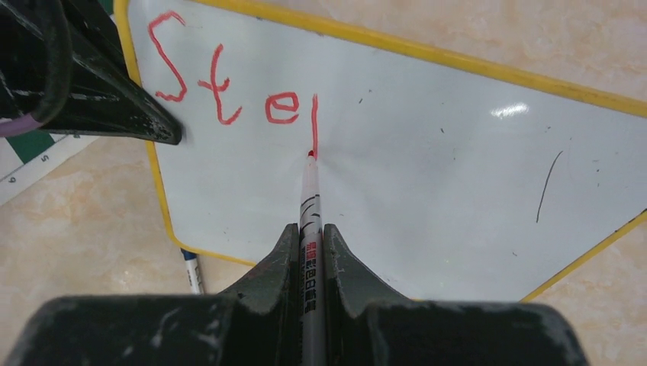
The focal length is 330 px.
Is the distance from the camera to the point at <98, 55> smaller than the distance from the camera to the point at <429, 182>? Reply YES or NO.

YES

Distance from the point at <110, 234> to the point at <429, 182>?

Best guess: 0.294 m.

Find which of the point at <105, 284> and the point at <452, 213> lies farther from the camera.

The point at <105, 284>.

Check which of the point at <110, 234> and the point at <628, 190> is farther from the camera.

The point at <110, 234> is further.

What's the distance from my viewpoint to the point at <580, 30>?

Maybe 0.327 m.

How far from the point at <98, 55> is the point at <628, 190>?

About 0.290 m.

